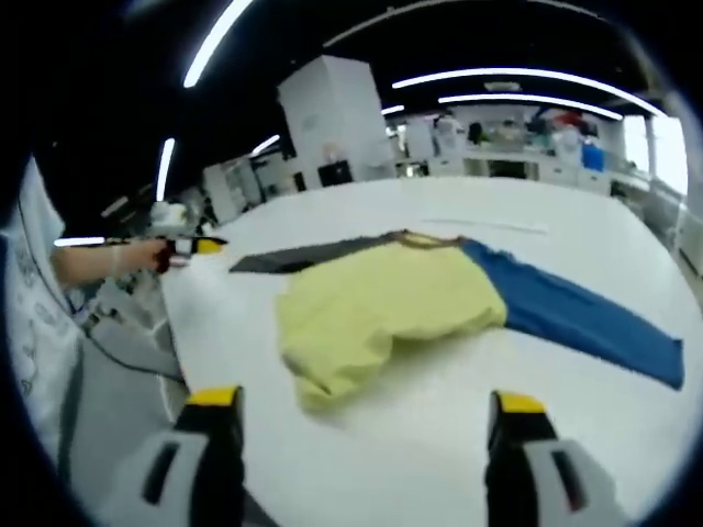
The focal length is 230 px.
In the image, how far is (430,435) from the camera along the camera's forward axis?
0.479 feet

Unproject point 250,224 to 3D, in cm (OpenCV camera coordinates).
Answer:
(-60.0, -32.6, 110.7)

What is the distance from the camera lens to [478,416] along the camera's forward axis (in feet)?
0.479

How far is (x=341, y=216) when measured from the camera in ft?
2.344

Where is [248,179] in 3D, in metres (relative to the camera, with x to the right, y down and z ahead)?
(-3.088, -2.870, 5.233)

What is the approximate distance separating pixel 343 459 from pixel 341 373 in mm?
74

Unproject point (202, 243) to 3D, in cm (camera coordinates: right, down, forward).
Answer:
(-31.6, -8.3, 37.1)

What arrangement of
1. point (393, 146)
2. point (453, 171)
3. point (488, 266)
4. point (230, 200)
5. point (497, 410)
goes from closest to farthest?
point (497, 410) → point (488, 266) → point (453, 171) → point (393, 146) → point (230, 200)

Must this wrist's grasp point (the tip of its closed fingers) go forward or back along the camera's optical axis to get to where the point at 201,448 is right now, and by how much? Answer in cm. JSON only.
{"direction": "back", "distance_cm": 7.9}

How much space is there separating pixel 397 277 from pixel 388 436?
0.734ft

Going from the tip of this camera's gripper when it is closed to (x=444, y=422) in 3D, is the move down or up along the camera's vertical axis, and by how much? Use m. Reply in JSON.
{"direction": "down", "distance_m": 0.054}

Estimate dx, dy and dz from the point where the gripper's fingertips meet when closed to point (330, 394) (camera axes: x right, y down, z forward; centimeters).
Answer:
(-3.8, 3.5, 4.6)

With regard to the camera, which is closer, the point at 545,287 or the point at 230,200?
the point at 545,287

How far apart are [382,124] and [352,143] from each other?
2.715ft

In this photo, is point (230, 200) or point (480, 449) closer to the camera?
point (480, 449)

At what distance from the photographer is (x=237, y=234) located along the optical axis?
3.204 ft

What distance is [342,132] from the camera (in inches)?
93.23

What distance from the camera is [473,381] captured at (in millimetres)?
175

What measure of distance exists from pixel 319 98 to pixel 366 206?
2648 millimetres

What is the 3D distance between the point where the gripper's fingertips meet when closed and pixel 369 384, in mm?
82

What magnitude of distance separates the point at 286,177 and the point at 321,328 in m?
5.790

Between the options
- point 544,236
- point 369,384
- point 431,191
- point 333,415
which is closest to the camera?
point 333,415

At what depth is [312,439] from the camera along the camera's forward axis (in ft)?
0.531

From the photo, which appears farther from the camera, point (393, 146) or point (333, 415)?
point (393, 146)

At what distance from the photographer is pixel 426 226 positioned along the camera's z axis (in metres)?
0.491

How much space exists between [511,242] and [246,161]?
21.744 ft

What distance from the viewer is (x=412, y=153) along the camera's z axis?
7.240 feet
